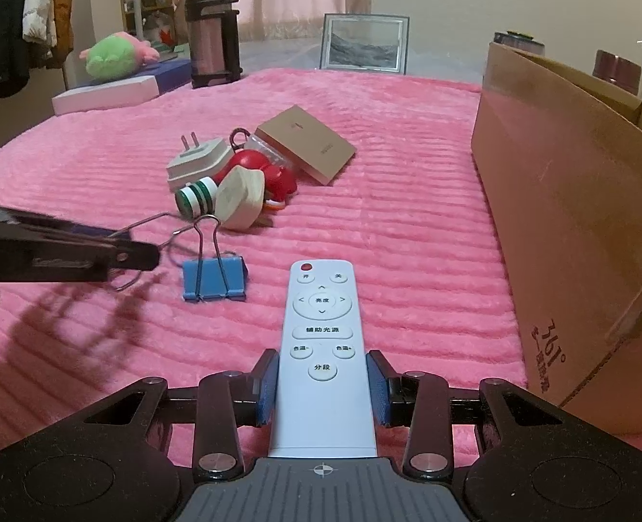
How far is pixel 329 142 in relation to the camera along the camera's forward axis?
0.370 meters

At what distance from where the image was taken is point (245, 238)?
0.271 metres

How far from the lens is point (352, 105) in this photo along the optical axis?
1.642ft

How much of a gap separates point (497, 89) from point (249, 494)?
333 mm

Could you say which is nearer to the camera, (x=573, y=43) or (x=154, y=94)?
(x=154, y=94)

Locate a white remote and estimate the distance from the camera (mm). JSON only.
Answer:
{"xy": [322, 348], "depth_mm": 147}

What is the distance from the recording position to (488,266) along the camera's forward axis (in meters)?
0.232

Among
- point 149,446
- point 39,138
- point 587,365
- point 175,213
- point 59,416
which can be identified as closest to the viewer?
point 149,446

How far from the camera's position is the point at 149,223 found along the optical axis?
0.968 feet

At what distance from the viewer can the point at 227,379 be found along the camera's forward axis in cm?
9.3

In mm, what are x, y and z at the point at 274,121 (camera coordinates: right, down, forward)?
(-47, -141, 346)

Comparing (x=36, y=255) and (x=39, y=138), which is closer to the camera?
(x=36, y=255)

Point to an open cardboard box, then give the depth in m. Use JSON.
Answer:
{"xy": [579, 208], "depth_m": 0.125}

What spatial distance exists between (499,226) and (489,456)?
225mm

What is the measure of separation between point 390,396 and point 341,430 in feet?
0.087

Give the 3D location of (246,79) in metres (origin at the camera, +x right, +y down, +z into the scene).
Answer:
(-0.171, -0.419, 0.748)

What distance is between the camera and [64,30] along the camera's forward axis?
0.969m

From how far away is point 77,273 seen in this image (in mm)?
146

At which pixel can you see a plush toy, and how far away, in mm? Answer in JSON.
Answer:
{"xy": [116, 56], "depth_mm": 688}

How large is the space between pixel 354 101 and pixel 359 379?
1.604 ft
